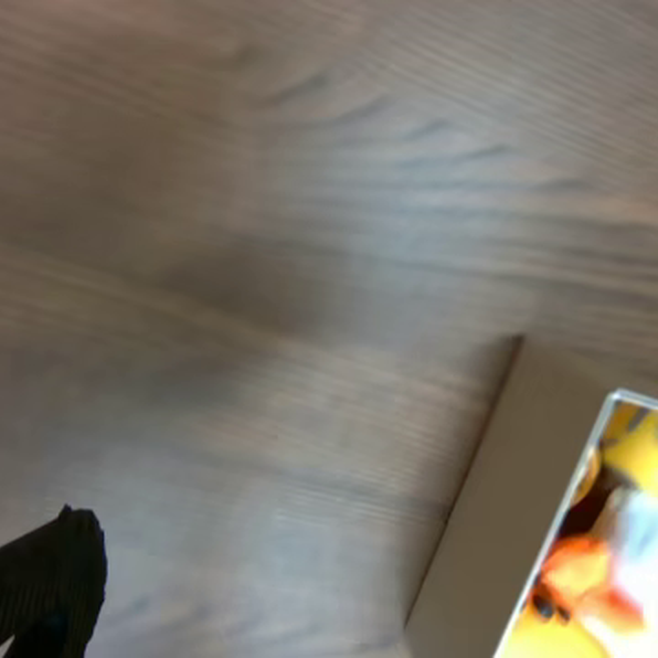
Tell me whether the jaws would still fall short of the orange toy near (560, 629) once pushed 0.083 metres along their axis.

yes

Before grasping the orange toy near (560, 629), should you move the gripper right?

yes

